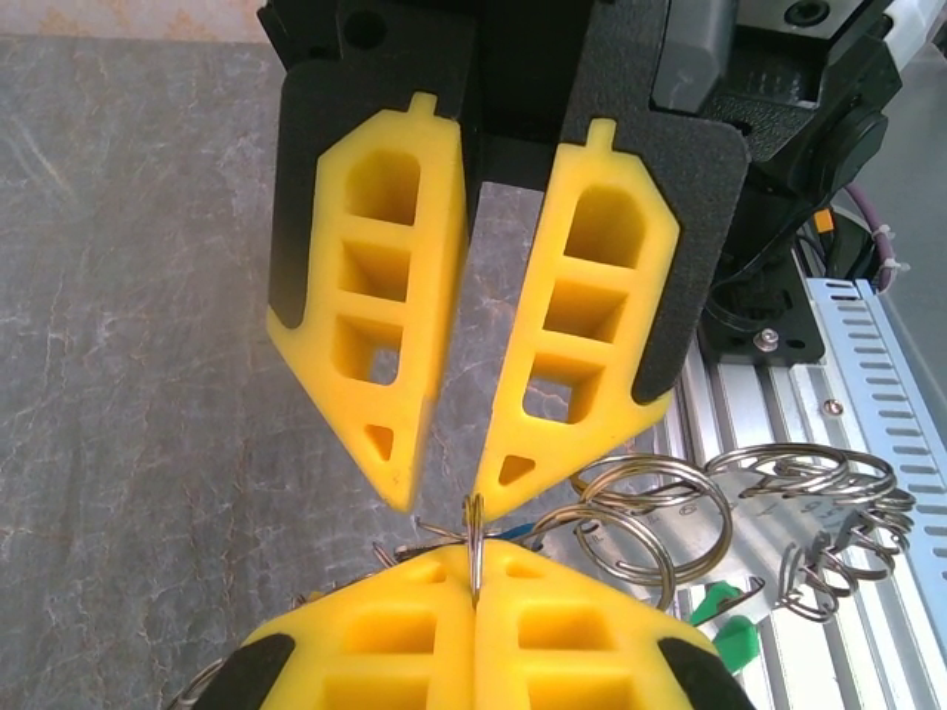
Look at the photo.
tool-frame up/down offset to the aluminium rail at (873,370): 8.2 cm down
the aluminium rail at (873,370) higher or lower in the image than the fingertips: higher
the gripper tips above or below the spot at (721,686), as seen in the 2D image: above
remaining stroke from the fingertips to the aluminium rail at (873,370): 23.4 cm
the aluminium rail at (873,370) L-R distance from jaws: 23.4 cm right
